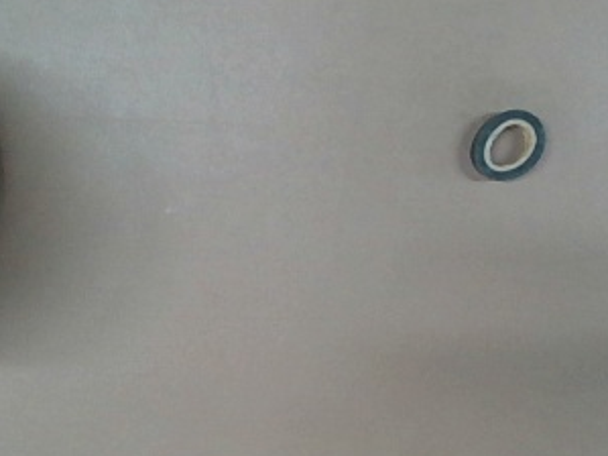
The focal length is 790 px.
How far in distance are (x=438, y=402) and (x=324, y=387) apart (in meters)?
0.092

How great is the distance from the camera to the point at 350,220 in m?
0.619

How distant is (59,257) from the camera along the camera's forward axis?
0.635 metres

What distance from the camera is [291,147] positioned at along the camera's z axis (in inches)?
24.27

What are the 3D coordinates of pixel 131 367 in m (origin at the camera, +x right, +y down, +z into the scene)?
(-0.140, 0.113, 0.639)

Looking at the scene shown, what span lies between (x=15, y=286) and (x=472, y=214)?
36.9cm

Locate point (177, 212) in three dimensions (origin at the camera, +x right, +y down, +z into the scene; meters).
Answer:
(-0.099, -0.011, 0.626)

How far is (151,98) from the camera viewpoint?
62.0 centimetres

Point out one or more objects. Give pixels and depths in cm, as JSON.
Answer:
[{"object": "blue tape roll", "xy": [509, 147], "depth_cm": 60.6}]

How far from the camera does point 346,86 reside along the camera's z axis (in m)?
0.610

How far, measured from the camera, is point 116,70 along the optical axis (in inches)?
24.37

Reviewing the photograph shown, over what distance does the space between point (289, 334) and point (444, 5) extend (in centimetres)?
28.1

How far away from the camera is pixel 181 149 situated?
2.040 feet

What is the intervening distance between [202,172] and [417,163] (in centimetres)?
16.8

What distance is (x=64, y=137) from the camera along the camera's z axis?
0.626 metres
